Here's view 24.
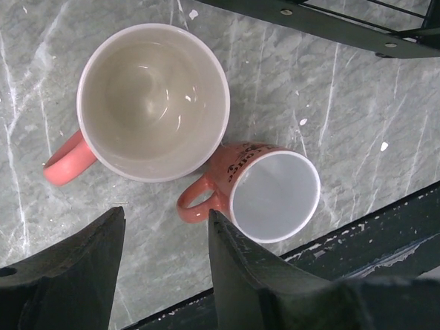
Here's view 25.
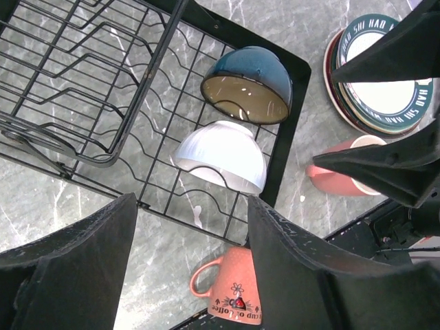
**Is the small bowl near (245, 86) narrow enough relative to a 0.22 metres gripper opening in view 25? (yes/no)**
yes

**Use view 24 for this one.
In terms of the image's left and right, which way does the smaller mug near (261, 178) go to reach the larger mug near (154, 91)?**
left

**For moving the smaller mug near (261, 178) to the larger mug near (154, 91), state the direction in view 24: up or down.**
up

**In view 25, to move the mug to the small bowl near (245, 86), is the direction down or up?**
up

